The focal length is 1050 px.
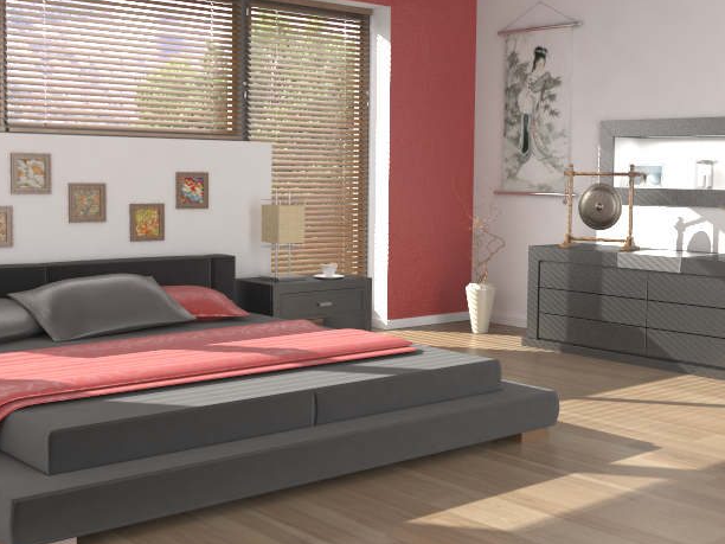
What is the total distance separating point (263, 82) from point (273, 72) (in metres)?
0.15

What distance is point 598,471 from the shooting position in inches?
145

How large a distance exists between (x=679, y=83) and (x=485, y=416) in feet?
10.1

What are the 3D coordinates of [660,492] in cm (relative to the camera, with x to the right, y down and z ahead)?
(98, 72, 343)

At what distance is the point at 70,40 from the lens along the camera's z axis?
5562mm

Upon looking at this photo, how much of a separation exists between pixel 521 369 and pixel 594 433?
1372 millimetres

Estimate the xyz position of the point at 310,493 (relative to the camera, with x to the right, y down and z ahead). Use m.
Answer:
(-0.17, 0.71, 3.40)

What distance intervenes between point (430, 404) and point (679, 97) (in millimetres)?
3118

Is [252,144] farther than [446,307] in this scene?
No

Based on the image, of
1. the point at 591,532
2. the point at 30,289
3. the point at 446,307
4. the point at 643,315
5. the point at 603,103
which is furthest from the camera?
the point at 446,307

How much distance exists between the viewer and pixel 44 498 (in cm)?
278

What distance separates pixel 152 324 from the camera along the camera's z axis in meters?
4.75

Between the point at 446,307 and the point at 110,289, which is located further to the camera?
the point at 446,307

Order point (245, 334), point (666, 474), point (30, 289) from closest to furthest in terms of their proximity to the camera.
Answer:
point (666, 474), point (245, 334), point (30, 289)

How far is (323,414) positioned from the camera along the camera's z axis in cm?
356

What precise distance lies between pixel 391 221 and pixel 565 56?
154cm

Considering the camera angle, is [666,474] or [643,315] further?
[643,315]

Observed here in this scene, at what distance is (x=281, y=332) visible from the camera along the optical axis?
4.57 metres

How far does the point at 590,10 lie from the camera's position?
6.52m

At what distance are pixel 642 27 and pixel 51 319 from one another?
384 cm

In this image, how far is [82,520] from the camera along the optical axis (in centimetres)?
285

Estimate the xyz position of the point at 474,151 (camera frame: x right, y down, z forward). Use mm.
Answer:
(787, -849, 7347)

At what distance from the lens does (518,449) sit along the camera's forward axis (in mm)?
3952
